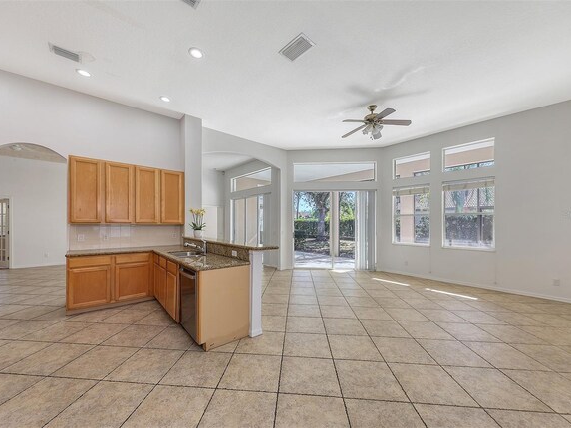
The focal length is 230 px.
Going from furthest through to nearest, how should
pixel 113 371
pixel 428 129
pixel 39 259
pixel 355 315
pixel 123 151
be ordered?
pixel 39 259, pixel 428 129, pixel 123 151, pixel 355 315, pixel 113 371

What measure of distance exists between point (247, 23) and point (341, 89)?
1700mm

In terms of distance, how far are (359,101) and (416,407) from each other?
3924 mm

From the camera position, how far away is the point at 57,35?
2.46m

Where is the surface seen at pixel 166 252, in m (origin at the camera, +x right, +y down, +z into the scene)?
(-1.77, 0.57, 3.43)

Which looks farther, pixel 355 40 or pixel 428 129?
pixel 428 129

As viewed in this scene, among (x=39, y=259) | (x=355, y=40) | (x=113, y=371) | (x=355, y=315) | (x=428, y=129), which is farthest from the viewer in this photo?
(x=39, y=259)

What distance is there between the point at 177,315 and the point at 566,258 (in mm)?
6180

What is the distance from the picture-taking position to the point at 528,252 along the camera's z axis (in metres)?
4.37

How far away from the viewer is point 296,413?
1.62 m

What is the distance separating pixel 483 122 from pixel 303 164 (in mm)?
4030

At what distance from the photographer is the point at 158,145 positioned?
4354 millimetres

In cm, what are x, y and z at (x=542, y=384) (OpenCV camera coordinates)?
(211, 140, 197)

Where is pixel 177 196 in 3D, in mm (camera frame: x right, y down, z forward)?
(-2033, -330, 4329)

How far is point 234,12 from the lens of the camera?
7.21 ft

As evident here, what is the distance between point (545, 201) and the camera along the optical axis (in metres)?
4.21

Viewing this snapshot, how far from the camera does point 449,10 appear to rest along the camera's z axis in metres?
2.21

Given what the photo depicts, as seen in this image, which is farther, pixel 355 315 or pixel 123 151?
pixel 123 151

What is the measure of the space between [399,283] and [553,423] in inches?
142

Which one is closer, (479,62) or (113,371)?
(113,371)

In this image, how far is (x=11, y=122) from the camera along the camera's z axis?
124 inches

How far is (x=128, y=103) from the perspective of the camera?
3.95 meters

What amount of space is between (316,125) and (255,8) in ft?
9.45
